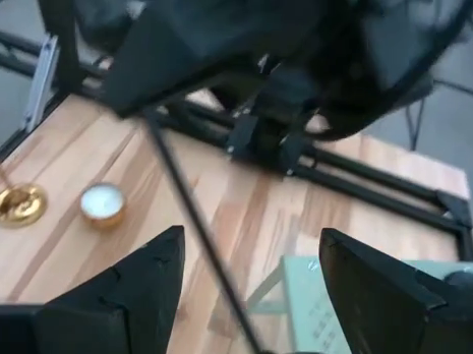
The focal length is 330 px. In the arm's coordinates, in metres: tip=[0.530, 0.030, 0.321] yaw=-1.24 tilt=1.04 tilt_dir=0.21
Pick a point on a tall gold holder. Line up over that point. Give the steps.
Tall gold holder: at (19, 204)
Going straight down, the gripper lands: below the image
Offset right in the image ≈ -0.224 m
Offset up in the image ≈ 0.198 m
Image right, in the arm's axes = (cos(yaw), sin(yaw)) = (cos(-1.24), sin(-1.24)) = (0.325, -0.946)
Image up, in the arm's axes = (-sin(yaw), cos(yaw)) = (0.946, 0.325)
Move = offset right * image right + offset up * image up = -0.224 * (0.325, -0.946) + 0.198 * (0.946, 0.325) = (0.115, 0.276) m
New position = tip + move = (0.530, 0.030) + (0.115, 0.276) = (0.645, 0.306) m
Distance to move = sqrt(0.115^2 + 0.276^2) = 0.299 m
Already lined up (within 0.02 m)? 0.299 >= 0.02, so no
